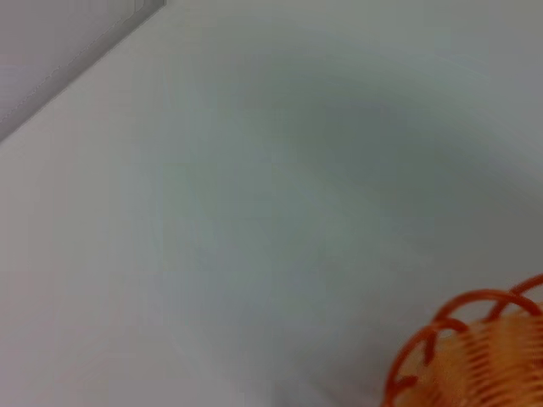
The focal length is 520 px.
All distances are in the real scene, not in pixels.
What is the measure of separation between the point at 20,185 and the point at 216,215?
0.109m

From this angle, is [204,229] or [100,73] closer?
[204,229]

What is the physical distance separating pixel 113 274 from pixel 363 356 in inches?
4.78

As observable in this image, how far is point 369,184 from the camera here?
0.827 ft

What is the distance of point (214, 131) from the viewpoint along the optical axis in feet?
0.910

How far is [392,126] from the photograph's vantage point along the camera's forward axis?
0.266 meters

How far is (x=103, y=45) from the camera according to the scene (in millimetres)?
312

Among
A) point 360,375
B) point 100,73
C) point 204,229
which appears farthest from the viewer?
point 100,73

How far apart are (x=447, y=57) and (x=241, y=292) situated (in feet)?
0.554

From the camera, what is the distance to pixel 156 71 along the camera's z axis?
0.990ft

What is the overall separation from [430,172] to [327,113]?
0.062 metres

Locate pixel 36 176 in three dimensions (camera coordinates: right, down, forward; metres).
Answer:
(-0.122, -0.016, 0.278)

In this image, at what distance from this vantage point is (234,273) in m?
0.239

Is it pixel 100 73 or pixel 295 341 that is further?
pixel 100 73

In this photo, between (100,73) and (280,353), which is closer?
(280,353)

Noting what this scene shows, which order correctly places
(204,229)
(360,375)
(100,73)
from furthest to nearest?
(100,73)
(204,229)
(360,375)

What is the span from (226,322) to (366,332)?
2.41 inches

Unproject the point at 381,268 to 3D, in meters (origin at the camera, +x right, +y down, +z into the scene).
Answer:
(0.052, 0.028, 0.232)

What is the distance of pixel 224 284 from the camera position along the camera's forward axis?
238mm

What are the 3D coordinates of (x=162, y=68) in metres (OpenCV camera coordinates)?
(-0.060, -0.080, 0.302)

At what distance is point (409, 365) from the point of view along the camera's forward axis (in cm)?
21.0

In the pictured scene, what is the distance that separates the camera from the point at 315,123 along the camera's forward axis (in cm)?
27.2

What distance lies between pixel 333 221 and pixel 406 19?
0.134 meters
